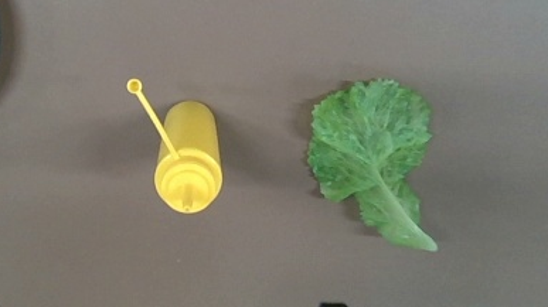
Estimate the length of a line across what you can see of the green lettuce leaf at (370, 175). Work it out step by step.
Physical span ≈ 14.1 cm
Endpoints: (367, 81), (373, 228)
Span in pixels = sqrt((373 - 367)^2 + (228 - 81)^2) = 147 px
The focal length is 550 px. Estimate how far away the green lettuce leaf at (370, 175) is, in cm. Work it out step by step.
Distance from the camera = focal length * physical span / span in pixels = 550 * 14.1 / 147 = 52.8 cm
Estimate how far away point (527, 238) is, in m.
0.54
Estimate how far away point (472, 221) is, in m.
0.54
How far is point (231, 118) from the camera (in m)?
0.52
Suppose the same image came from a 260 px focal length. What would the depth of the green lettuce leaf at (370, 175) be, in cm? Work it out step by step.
Distance from the camera = focal length * physical span / span in pixels = 260 * 14.1 / 147 = 24.9 cm
